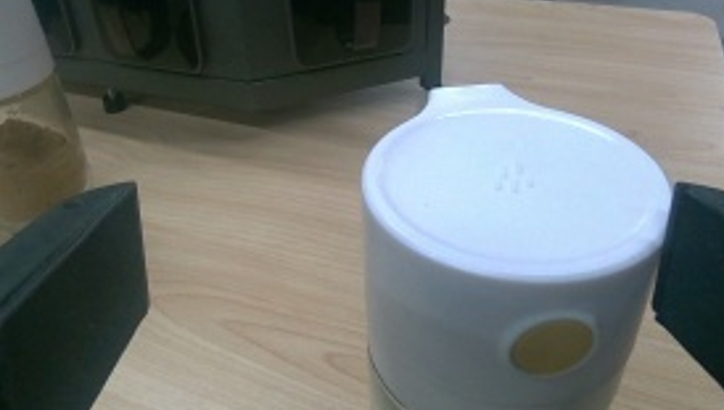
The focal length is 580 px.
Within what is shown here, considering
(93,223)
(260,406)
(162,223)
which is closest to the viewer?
(93,223)

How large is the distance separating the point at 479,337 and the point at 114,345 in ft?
0.18

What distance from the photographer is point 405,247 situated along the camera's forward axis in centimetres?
9.1

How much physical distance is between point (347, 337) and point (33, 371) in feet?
0.55

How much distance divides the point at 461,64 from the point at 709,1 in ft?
5.75

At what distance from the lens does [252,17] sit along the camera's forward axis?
0.29 meters

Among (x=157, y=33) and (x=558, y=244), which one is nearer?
(x=558, y=244)

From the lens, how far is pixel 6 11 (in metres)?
0.23

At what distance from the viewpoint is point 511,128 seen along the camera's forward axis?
0.12 meters

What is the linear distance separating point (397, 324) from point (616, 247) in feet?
0.13

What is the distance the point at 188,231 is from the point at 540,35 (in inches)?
14.31

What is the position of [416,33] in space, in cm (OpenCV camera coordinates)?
(3.2, -10.1, 33.1)

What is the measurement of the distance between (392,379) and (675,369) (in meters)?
0.14

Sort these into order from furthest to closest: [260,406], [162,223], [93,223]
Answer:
1. [162,223]
2. [260,406]
3. [93,223]

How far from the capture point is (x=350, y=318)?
0.23 m

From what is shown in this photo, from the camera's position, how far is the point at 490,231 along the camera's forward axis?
0.09m

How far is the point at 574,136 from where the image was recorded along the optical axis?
4.47 inches

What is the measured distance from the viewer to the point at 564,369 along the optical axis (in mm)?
97

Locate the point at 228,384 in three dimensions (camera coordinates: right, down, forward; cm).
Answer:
(-4.8, 6.4, 20.9)

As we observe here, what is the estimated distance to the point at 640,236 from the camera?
0.09 m

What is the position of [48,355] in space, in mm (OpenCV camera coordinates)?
(-37, 18, 69)

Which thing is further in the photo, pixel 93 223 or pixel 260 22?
pixel 260 22
